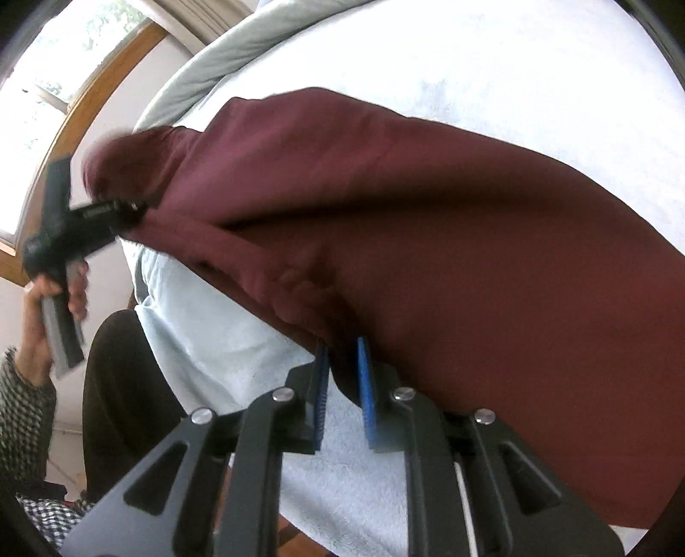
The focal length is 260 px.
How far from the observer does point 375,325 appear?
0.135 metres

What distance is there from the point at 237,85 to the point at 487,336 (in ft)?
1.936

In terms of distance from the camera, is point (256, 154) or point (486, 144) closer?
point (486, 144)

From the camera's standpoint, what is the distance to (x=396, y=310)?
13.2cm

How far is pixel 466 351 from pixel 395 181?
3.85 inches

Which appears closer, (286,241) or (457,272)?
(457,272)

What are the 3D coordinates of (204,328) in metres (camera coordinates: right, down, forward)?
(-0.118, 0.039, 0.202)

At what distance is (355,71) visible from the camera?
0.246m

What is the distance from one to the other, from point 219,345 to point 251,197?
0.381 feet

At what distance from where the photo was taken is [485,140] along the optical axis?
127 millimetres

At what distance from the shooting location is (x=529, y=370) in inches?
3.93

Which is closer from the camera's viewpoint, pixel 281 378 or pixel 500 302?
pixel 500 302

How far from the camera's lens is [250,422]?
0.215 feet

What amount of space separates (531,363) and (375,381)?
0.080m

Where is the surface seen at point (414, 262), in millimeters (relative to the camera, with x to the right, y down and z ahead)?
(37, -10, 135)

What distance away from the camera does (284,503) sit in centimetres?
12.8

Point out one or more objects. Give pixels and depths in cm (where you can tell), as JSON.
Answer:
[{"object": "bed", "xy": [513, 63]}, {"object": "dark red pants", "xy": [427, 222], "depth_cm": 13.8}, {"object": "wood-framed window", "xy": [64, 85]}, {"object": "grey blanket", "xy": [193, 81], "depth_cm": 42.3}, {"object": "checked sleeve", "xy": [20, 407]}]

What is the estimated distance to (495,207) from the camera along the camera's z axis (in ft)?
0.413
